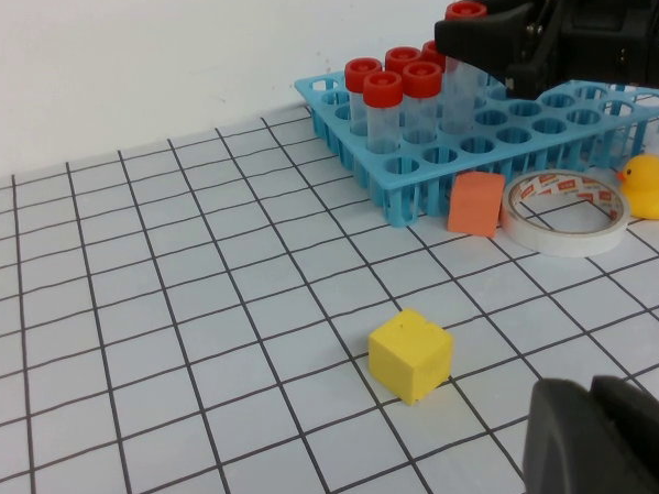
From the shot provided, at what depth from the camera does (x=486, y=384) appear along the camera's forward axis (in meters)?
0.40

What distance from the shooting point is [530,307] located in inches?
17.71

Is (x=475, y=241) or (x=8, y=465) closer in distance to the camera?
(x=8, y=465)

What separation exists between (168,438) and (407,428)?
0.13 metres

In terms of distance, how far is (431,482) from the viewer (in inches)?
13.64

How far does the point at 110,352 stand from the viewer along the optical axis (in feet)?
1.41

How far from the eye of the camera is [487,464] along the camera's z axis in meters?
0.35

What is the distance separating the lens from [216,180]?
599 millimetres

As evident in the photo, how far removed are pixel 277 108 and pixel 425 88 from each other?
0.24m

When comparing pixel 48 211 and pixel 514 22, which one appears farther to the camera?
pixel 48 211

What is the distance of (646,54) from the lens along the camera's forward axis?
0.39m

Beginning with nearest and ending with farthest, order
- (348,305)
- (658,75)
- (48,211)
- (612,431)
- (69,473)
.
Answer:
(612,431)
(69,473)
(658,75)
(348,305)
(48,211)

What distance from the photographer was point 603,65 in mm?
408

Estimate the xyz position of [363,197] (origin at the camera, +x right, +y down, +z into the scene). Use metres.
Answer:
(0.029, -0.042, 0.568)

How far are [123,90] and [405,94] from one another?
0.900 feet

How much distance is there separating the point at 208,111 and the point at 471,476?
17.89 inches

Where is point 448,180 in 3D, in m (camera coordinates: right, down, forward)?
(0.092, -0.051, 0.520)

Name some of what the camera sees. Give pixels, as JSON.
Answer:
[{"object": "red-capped clear test tube", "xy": [464, 9]}]
